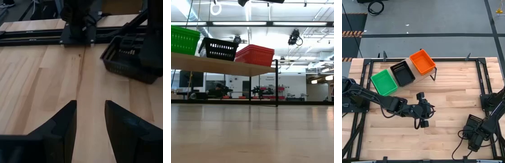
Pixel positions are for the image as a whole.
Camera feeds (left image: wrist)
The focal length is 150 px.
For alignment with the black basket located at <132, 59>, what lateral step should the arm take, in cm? 12.7 to the right
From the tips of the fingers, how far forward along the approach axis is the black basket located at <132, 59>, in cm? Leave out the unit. 28.4
